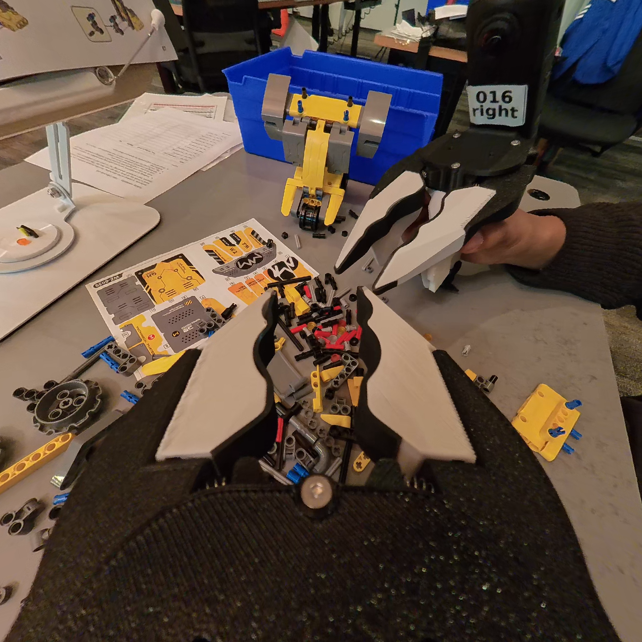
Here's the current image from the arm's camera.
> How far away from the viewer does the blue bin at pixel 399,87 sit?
46.7 cm.
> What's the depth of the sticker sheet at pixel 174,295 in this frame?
Estimated at 26.4 cm.
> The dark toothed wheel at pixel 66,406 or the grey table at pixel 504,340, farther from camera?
It's the grey table.
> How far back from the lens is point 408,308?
Depth: 27.7 cm.
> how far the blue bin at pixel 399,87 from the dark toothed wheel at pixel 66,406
62.6 cm
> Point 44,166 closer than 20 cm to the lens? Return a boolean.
False
